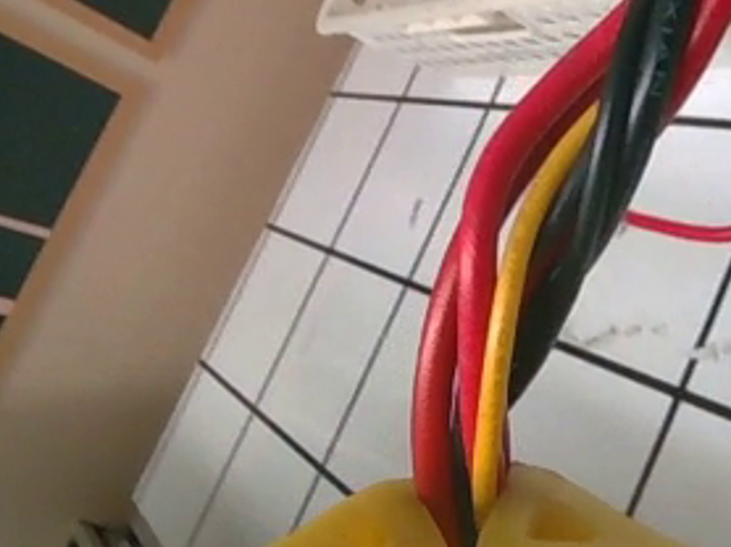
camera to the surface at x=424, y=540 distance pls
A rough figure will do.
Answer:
The distance from the camera to the surface at x=424, y=540 is 8 centimeters.
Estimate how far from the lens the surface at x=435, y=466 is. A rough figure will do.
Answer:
From the viewpoint of this photo, the surface at x=435, y=466 is 9 centimeters away.
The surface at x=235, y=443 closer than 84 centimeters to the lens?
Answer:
Yes.
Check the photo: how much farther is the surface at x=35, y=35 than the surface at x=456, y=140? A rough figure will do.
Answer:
The depth offset of the surface at x=35, y=35 relative to the surface at x=456, y=140 is 16 centimeters.
